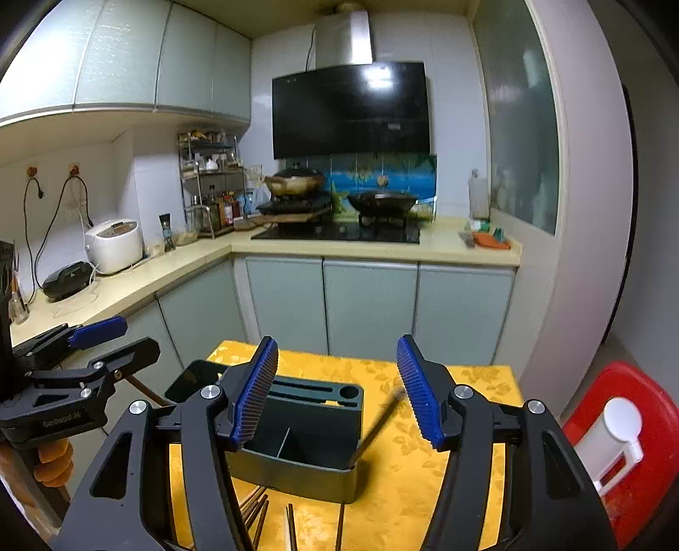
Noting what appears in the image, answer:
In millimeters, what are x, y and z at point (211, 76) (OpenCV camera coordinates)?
(-676, -1086, 972)

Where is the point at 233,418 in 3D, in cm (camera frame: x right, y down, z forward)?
(-3.2, 4.3, 6.7)

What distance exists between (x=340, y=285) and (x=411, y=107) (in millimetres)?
935

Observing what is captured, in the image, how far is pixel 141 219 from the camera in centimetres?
95.7

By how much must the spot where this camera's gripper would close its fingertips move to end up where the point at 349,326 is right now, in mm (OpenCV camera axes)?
(51, 168, 958)

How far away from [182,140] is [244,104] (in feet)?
1.618

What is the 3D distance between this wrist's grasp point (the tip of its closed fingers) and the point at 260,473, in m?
0.241

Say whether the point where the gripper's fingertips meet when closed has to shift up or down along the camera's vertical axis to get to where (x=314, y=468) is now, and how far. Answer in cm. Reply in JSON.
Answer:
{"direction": "down", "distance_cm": 14.6}

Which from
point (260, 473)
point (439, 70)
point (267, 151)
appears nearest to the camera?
point (260, 473)

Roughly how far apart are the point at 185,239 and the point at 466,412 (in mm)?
1371

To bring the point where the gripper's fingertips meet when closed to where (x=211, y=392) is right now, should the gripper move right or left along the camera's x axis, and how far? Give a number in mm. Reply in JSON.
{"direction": "left", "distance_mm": 42}

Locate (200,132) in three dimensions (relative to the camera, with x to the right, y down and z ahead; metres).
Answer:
(-0.732, -0.778, 1.100)

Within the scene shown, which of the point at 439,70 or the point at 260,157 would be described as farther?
the point at 260,157

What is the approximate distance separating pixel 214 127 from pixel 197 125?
11.7 centimetres

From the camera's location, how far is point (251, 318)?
1236mm

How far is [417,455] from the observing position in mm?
300

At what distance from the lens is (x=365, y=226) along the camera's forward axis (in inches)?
48.73

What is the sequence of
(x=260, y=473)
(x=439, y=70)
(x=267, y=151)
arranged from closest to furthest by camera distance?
1. (x=260, y=473)
2. (x=439, y=70)
3. (x=267, y=151)

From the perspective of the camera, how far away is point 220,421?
65mm

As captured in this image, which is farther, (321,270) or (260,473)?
(321,270)

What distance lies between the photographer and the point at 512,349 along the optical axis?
0.776 metres

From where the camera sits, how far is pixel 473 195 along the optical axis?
1158 mm

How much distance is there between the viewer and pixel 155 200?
1021 mm

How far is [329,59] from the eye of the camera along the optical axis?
3.457 ft

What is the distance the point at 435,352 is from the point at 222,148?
1.569m

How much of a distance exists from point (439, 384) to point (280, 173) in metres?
1.218

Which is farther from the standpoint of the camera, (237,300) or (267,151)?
(267,151)
